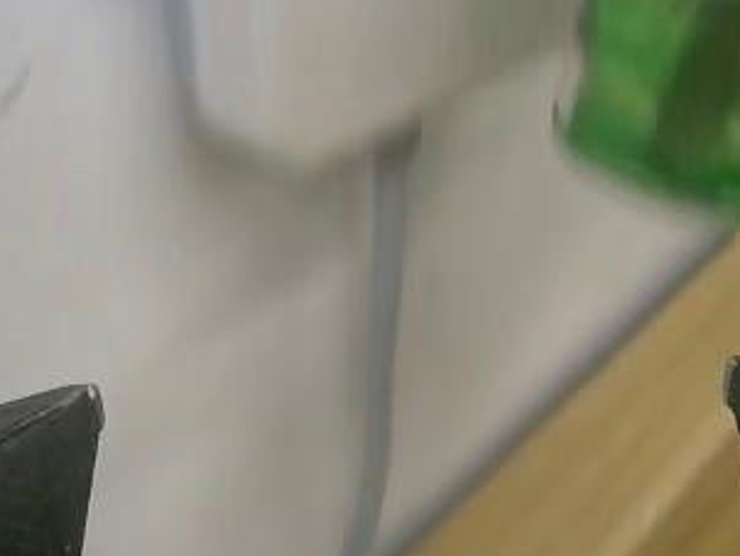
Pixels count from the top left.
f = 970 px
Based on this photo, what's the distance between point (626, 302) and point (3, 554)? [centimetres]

My estimate is 35.8 cm.

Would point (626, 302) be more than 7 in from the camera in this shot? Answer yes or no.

yes

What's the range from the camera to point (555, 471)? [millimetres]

Roughly 341 mm from the viewpoint.

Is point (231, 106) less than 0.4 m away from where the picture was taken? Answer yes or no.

yes

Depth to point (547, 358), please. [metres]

0.371 m, roughly.

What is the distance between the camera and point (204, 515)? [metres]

Close to 0.242 m.

